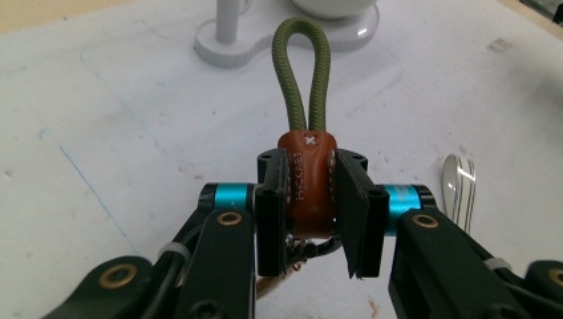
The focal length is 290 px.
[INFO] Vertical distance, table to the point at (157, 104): 0 centimetres
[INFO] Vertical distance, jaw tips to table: 10 centimetres
